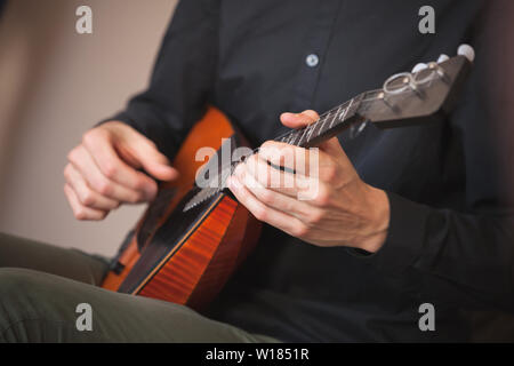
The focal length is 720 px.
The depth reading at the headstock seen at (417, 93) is 62.3 cm.
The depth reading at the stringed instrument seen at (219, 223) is 82.0 cm.
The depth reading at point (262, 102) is 95.0 cm.
